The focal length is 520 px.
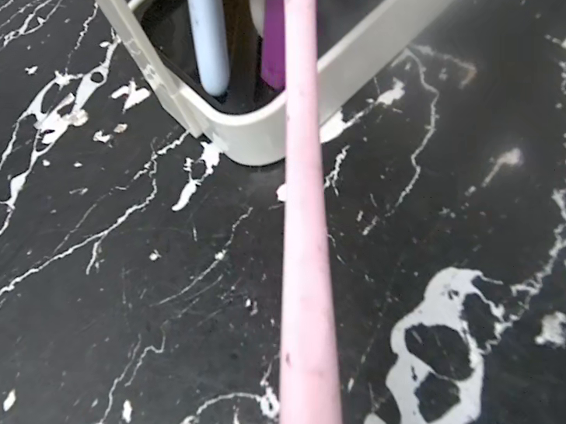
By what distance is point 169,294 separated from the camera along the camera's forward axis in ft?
0.492

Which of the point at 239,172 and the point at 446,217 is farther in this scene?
the point at 239,172

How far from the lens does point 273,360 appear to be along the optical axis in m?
0.132

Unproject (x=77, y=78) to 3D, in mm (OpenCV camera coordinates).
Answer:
(-77, -47, 207)

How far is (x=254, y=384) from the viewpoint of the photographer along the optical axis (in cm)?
13.1

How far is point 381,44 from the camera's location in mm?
164

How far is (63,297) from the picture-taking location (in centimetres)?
16.0

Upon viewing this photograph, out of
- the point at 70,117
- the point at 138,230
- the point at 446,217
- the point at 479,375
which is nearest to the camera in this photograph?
the point at 479,375

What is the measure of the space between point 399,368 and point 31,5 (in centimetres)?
21.6

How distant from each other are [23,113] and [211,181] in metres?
0.089

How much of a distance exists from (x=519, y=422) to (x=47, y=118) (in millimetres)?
182

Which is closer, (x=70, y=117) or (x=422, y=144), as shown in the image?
(x=422, y=144)

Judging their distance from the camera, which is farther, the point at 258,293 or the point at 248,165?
the point at 248,165

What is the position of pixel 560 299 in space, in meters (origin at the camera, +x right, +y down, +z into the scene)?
(0.066, 0.020, 0.120)

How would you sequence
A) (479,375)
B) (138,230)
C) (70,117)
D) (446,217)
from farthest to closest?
1. (70,117)
2. (138,230)
3. (446,217)
4. (479,375)

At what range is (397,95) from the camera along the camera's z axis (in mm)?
162

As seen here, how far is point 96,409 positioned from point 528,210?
123 millimetres

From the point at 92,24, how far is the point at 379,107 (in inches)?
5.09

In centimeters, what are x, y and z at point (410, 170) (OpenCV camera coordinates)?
(3.7, -1.1, 14.8)

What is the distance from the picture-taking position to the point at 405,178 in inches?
5.80

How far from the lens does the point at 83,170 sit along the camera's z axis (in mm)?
183

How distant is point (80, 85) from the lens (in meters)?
0.206

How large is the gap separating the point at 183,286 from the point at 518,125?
0.342 ft
